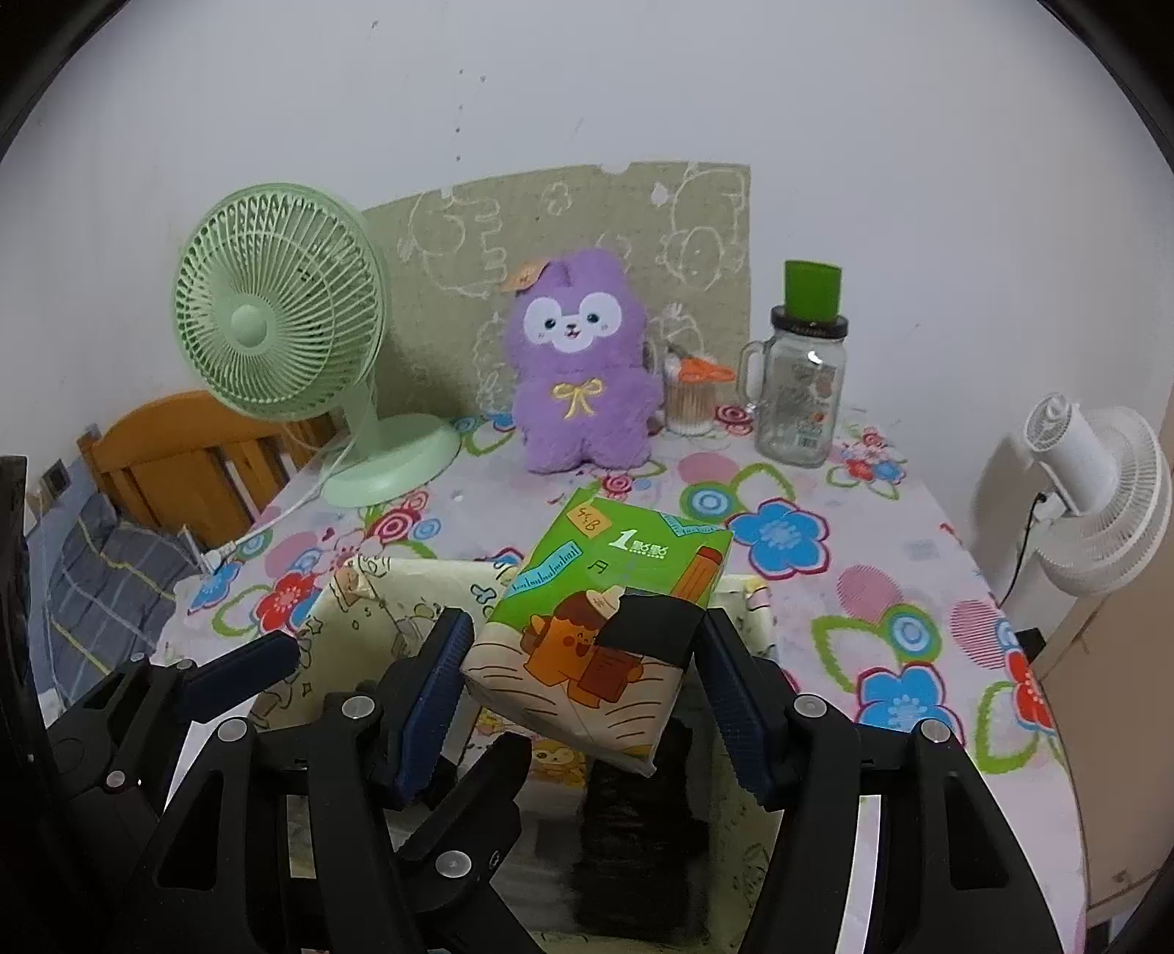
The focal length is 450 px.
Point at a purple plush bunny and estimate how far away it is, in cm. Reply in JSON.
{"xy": [585, 402], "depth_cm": 38.8}
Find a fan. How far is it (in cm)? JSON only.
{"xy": [283, 273], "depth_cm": 24.7}
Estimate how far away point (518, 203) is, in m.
0.40
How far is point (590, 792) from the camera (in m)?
0.15
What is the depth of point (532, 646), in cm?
10.7
